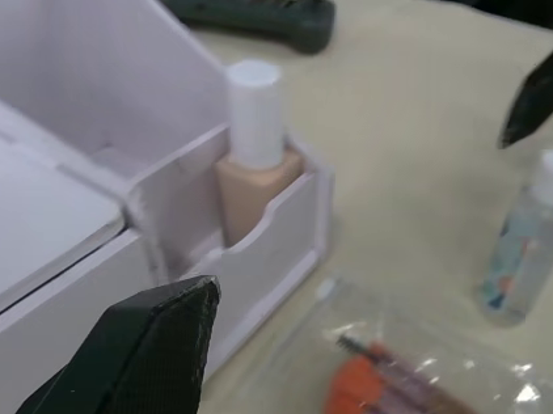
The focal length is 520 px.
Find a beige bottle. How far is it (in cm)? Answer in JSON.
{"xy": [258, 168], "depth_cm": 24.2}
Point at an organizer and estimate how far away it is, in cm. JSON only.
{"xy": [49, 28], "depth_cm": 28.3}
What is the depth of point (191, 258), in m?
0.254
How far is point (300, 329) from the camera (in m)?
0.273
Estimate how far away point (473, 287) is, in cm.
30.4
